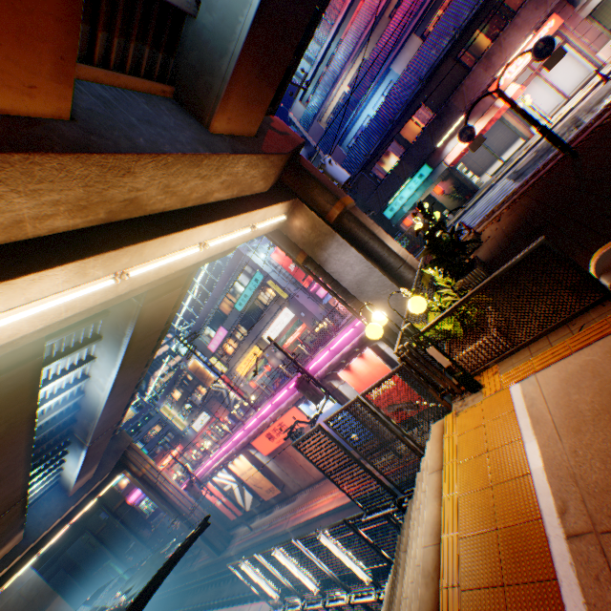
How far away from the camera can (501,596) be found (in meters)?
2.63

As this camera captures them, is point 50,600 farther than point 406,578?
Yes

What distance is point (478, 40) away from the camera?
18469 millimetres

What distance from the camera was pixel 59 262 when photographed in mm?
4703

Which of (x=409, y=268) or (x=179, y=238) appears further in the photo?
(x=409, y=268)

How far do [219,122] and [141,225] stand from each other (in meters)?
3.39

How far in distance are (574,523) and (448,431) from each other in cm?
219

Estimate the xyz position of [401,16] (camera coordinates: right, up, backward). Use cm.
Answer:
(629, 1892, -2002)

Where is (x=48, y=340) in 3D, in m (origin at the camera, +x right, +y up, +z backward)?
(-8.75, -1.19, -10.39)

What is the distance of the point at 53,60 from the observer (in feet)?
13.4

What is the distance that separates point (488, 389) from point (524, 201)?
28.0 ft

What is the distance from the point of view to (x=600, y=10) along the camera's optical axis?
17.5 m

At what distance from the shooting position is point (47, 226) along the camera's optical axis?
15.6 ft

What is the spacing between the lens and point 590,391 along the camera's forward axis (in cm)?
335

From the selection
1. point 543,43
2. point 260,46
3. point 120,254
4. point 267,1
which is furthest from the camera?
point 543,43

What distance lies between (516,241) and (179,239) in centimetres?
866

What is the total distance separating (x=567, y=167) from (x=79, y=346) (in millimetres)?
18481

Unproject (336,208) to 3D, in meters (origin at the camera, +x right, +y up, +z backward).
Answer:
(1.20, 3.74, -11.80)

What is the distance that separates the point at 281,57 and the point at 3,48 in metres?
5.91

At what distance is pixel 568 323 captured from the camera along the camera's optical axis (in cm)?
439

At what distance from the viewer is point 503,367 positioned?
4859mm

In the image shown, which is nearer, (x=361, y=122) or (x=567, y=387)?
(x=567, y=387)

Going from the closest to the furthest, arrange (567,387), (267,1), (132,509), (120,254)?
(567,387), (120,254), (267,1), (132,509)
